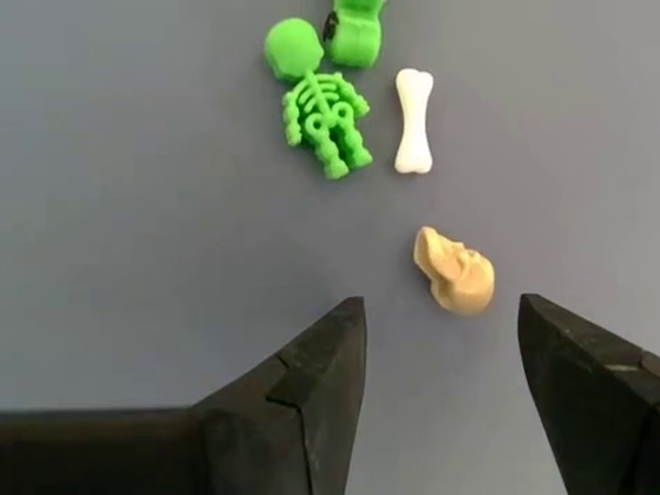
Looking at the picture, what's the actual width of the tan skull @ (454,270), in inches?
0.6

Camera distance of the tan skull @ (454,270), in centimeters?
11.0

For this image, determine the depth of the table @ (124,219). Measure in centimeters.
9.6

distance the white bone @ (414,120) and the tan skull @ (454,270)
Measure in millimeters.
38

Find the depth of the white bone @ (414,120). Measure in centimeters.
10.9

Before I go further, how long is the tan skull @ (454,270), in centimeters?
2.3

